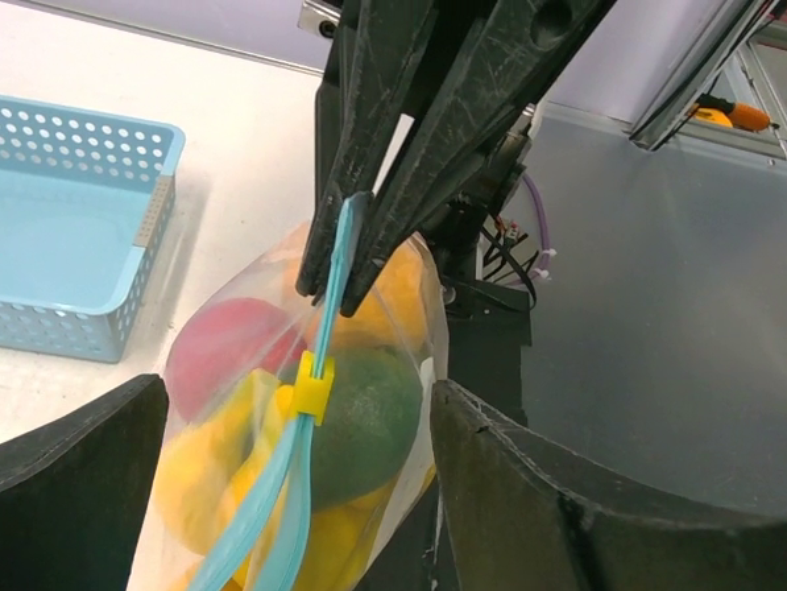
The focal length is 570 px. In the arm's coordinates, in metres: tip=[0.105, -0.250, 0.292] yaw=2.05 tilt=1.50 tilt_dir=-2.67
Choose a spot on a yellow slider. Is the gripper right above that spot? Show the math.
Yellow slider: at (311, 387)
Where the gripper would land: (296, 388)
Offset right in the image ≈ 0.003 m
Offset up in the image ≈ -0.003 m
Image right, in the arm's axes = (cos(yaw), sin(yaw)) = (cos(2.05), sin(2.05)) = (-0.461, 0.887)
Image up, in the arm's axes = (-sin(yaw), cos(yaw)) = (-0.887, -0.461)
Move = offset right × image right + offset up × image up = 0.003 × (-0.461, 0.887) + (-0.003) × (-0.887, -0.461) = (0.001, 0.004) m
New position = tip + move = (0.105, -0.250) + (0.001, 0.004) = (0.106, -0.246) m
Length of the move = √(0.001² + 0.004²) = 0.004 m
Lined up (within 0.02 m)? 0.004 < 0.02, so yes
